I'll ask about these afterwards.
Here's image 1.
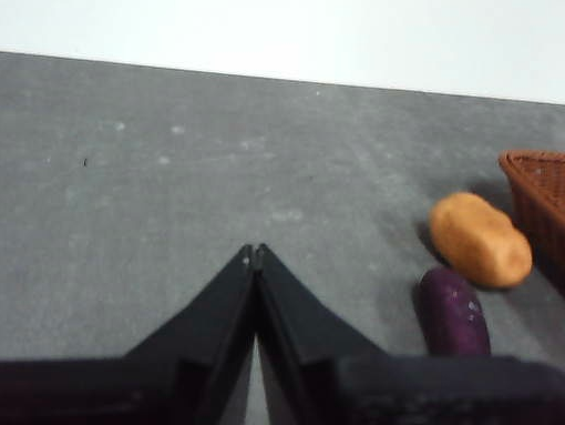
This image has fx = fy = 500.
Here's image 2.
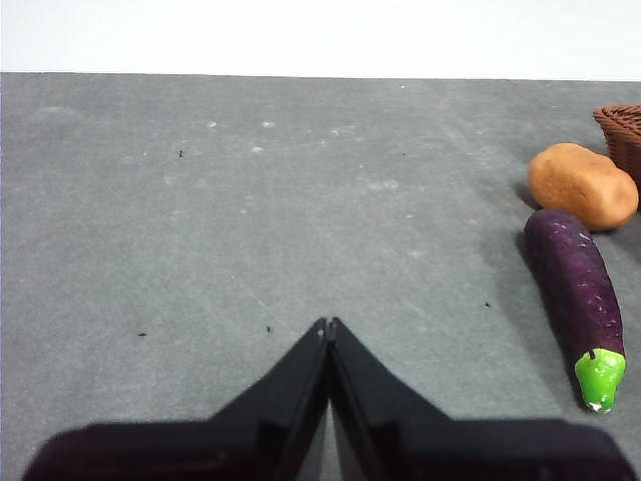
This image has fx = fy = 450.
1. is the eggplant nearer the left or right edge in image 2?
right
